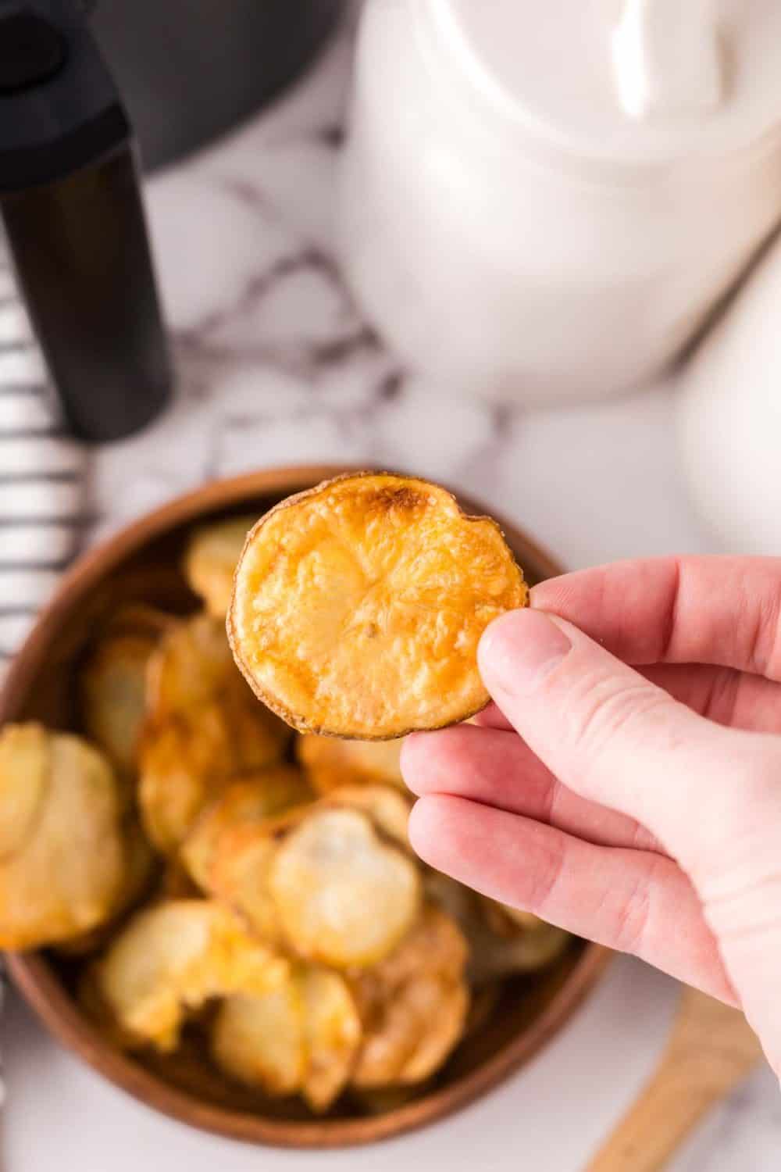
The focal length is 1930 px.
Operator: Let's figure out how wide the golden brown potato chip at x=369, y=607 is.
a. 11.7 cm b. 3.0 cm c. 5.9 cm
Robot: c
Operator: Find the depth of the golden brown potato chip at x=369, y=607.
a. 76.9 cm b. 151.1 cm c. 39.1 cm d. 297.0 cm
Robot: c
